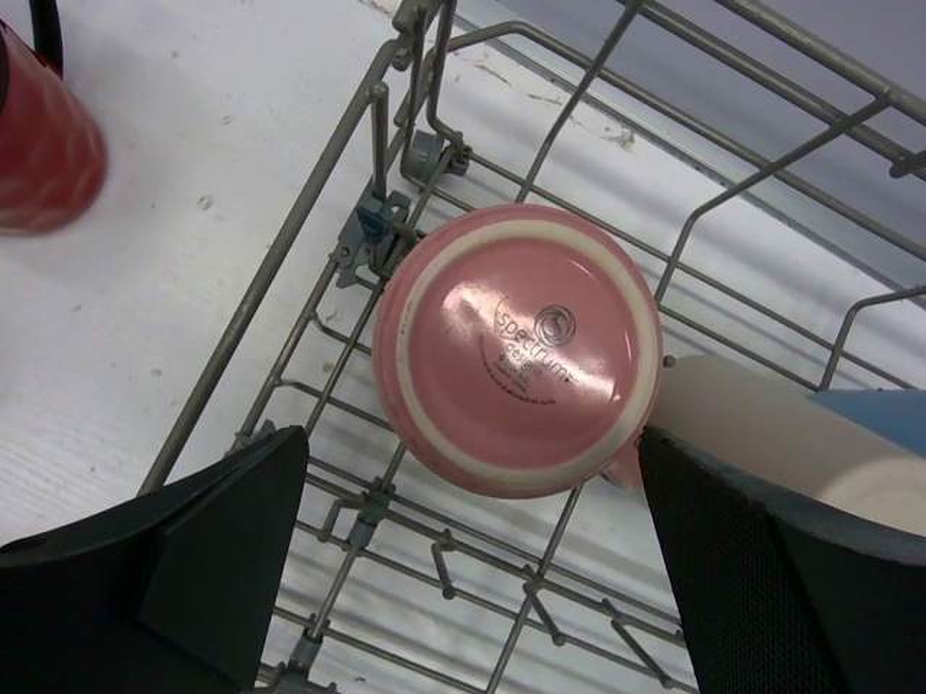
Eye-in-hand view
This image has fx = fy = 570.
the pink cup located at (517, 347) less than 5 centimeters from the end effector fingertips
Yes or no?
Yes.

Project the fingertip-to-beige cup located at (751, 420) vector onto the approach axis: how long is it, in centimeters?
Around 3.3 centimeters.

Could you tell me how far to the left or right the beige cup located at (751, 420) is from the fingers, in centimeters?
10.3 centimeters right.

